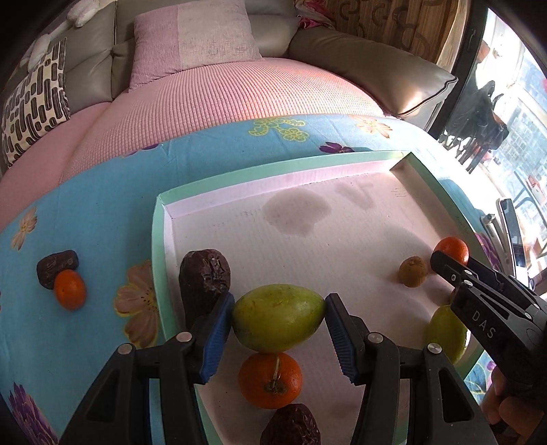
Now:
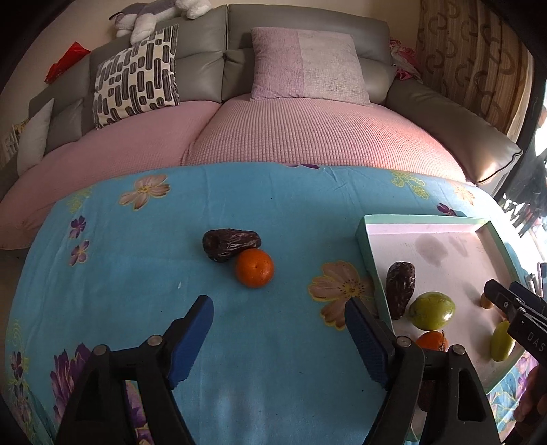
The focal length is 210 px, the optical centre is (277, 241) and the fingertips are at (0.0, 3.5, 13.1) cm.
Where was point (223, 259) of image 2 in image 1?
[52, 286]
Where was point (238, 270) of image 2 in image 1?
[57, 296]
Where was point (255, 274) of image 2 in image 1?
[64, 298]
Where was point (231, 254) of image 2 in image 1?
[52, 280]
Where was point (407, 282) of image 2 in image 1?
[192, 284]
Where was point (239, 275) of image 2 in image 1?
[59, 300]
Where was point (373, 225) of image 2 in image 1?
[182, 201]
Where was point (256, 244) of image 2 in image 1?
[73, 263]
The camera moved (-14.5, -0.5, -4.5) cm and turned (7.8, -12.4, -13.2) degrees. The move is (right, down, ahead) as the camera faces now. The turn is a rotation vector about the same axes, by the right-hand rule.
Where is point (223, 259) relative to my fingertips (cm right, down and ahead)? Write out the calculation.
In image 1: (52, 286)
Lens distortion: too large to triangulate
Depth by eye ≈ 19.5 cm
Right of the camera ≈ -5.1 cm
Down from the camera ≈ 1.8 cm
Offset = (right, down, depth) − fingertips = (-5.1, 1.8, 19.5) − (0.0, 3.5, 13.1) = (-5.1, -1.7, 6.4) cm
Between the fingers? no
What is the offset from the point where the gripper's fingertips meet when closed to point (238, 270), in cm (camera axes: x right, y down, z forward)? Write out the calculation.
In image 1: (57, 296)
Lens distortion: too large to triangulate
Depth by eye ≈ 18.4 cm
Right of the camera = (x − centre x) × depth ÷ focal length = (238 − 277) × 18.4 ÷ 210 = -3.4 cm
Down from the camera = (y − centre y) × depth ÷ focal length = (270 − 241) × 18.4 ÷ 210 = 2.5 cm
Offset = (right, down, depth) − fingertips = (-3.4, 2.5, 18.4) − (0.0, 3.5, 13.1) = (-3.4, -1.0, 5.3) cm
Between the fingers? no
